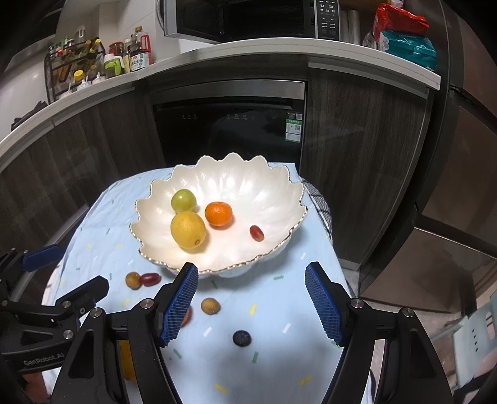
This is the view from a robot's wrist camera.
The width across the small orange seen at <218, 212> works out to 45 millimetres.
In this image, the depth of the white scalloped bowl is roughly 369 millimetres.
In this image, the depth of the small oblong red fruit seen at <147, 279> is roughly 243 millimetres.
